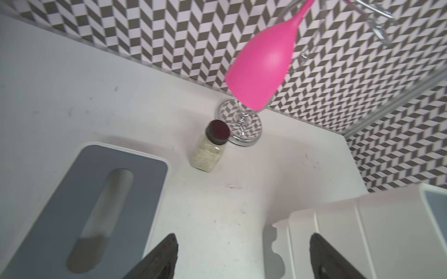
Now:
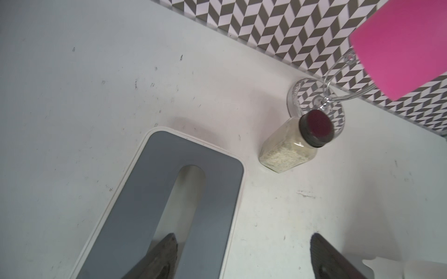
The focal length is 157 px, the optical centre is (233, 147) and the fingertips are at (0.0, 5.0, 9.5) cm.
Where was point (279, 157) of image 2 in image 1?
[200, 157]
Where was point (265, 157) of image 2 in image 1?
[192, 160]
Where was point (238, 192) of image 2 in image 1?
[163, 185]
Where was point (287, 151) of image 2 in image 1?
[203, 151]
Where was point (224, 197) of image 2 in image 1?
[150, 189]
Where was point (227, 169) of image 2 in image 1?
[153, 169]
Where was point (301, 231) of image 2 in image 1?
[229, 215]
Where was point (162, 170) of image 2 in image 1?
[93, 173]
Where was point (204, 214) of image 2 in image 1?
[131, 206]
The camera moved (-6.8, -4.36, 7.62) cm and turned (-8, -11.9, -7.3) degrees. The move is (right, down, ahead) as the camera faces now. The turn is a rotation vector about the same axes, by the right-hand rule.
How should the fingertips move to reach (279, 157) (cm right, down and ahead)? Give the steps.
Match in image 1: (200, 157)
Lens distortion: small
Without the rotation = (200, 157) rotated by (8, 11.9, 7.3) degrees = (233, 133)
Shift in x = 233 - 279 = -46 px
Pixels from centre = 233 - 233 = 0 px
Depth = (focal length * move right - pixels from centre * move ahead) / shift = (157 * (-6.8) - 0 * 7.62) / (-46) = (-1067.6 - 0) / (-46) = -1067.6 / (-46) = 23.2 cm
Right of the camera = (x - centre x) * depth / focal length = (279 - 233) * 23.2 / 157 = 6.8 cm
Down from the camera = (y - centre y) * depth / focal length = (157 - 147) * 23.2 / 157 = 1.5 cm
Offset = (right, down, depth) - fingertips = (6.8, 1.5, 23.2) - (0.0, 5.0, 9.5) = (6.8, -3.5, 13.7) cm
Between the fingers? no
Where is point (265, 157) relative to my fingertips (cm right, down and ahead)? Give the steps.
Match in image 1: (192, 160)
Lens distortion: small
Without the rotation = (192, 160) rotated by (8, 11.9, 7.3) degrees = (226, 135)
Shift in x = 226 - 265 = -39 px
Pixels from centre = 226 - 233 = -7 px
Depth = (focal length * move right - pixels from centre * move ahead) / shift = (157 * (-6.8) - (-7) * 7.62) / (-39) = (-1067.6 - (-53.34)) / (-39) = -1014.26 / (-39) = 26.0 cm
Right of the camera = (x - centre x) * depth / focal length = (265 - 233) * 26.0 / 157 = 5.3 cm
Down from the camera = (y - centre y) * depth / focal length = (157 - 147) * 26.0 / 157 = 1.7 cm
Offset = (right, down, depth) - fingertips = (5.3, 1.7, 26.0) - (0.0, 5.0, 9.5) = (5.3, -3.3, 16.5) cm
Between the fingers? no
